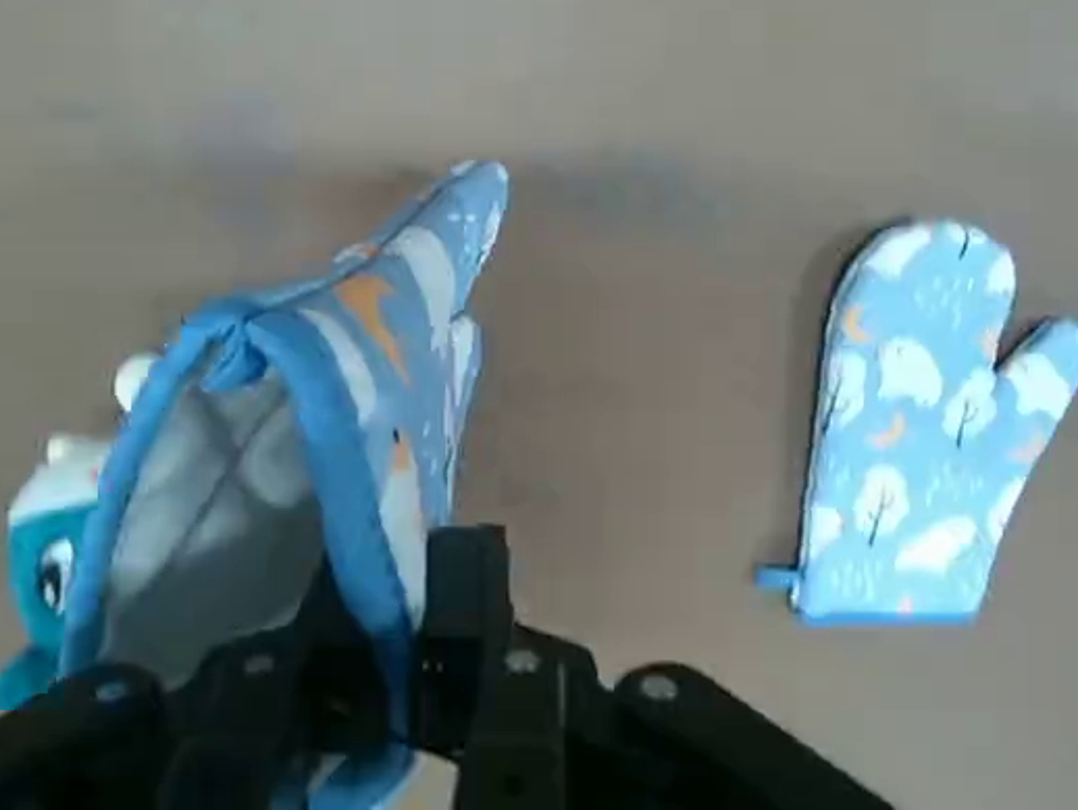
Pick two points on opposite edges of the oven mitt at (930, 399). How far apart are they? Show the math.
Real size: about 25.5 cm
Edges: (830, 623), (1000, 245)
Size in pixels = sqrt((1000 - 830)^2 + (623 - 245)^2) = 414 px
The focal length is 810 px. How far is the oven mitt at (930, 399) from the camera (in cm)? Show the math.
Depth = focal length * real size / size in pixels = 810 * 25.5 / 414 = 49.9 cm
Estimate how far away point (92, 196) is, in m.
0.416
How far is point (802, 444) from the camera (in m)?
0.497
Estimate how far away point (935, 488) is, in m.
0.496
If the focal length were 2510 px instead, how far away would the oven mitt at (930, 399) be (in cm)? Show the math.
Depth = focal length * real size / size in pixels = 2510 * 25.5 / 414 = 154.6 cm
